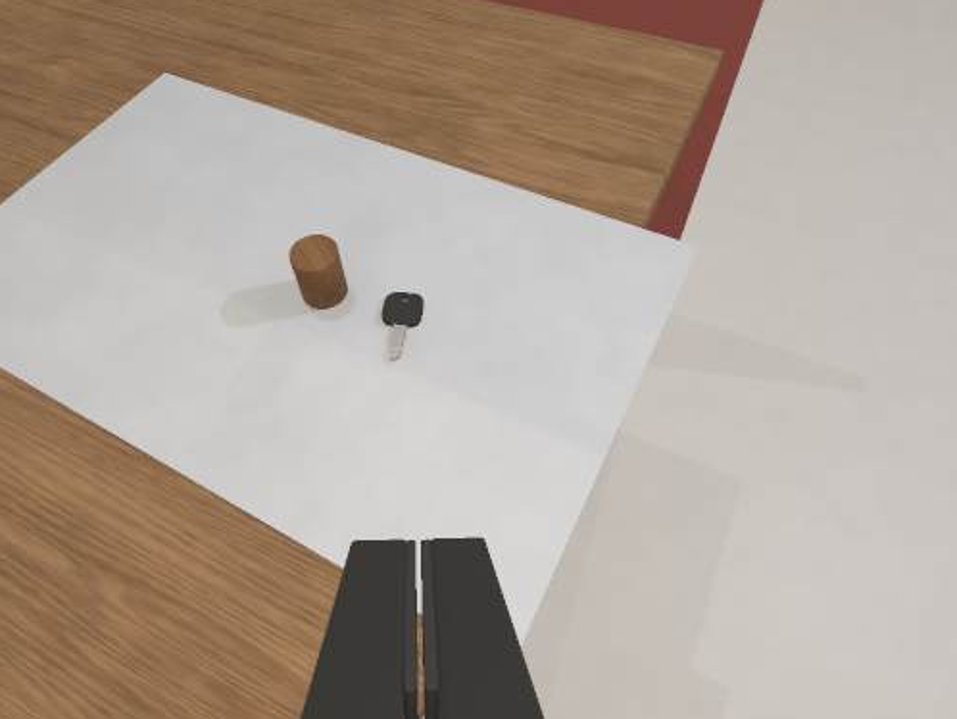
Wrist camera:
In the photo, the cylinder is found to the left of the gripper.
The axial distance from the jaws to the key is 31.4 cm.
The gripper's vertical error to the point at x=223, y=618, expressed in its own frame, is 13.1 cm down.
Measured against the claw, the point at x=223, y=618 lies left.
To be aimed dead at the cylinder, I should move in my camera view up.
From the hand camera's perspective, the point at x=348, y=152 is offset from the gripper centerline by 10.7 cm up.
